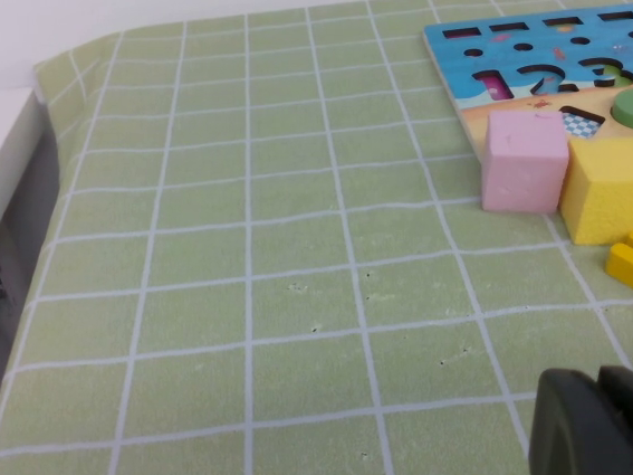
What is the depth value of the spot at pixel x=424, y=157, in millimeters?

roughly 412 mm

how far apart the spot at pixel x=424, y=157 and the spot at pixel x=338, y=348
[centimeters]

roughly 16.0 cm

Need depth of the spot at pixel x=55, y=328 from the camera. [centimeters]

roughly 31.9 cm

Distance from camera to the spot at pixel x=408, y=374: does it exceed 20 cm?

yes

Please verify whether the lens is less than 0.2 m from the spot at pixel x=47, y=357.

no

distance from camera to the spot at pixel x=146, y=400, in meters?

roughly 0.282 m

